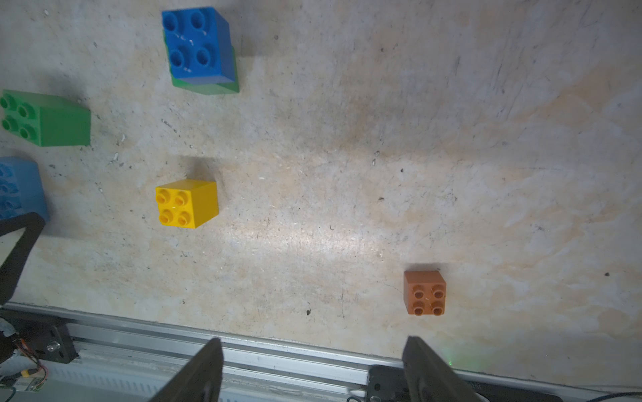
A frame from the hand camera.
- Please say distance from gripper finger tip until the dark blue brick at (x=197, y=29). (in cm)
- 16.6 cm.
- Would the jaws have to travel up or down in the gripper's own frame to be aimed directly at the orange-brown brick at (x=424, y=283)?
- Down.
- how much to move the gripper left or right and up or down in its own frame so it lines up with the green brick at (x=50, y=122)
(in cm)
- Left 22.7 cm, up 6.8 cm.
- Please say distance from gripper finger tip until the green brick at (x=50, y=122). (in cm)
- 27.4 cm.
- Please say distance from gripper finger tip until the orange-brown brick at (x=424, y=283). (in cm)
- 14.1 cm.
